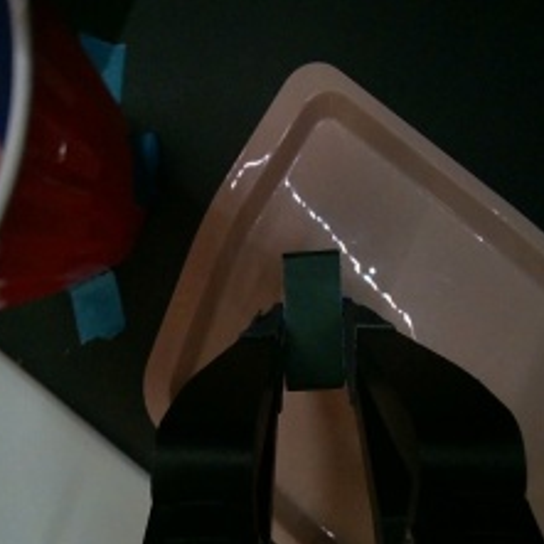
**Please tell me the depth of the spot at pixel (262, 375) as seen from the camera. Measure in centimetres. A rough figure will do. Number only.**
9

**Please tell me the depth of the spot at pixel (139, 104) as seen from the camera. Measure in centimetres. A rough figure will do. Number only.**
19

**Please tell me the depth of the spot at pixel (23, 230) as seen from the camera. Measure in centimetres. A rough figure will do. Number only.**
9

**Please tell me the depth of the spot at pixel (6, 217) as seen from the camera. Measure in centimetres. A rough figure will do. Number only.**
8

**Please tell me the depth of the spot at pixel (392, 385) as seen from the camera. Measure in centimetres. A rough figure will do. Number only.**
8

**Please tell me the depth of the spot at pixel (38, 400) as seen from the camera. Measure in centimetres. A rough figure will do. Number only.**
18

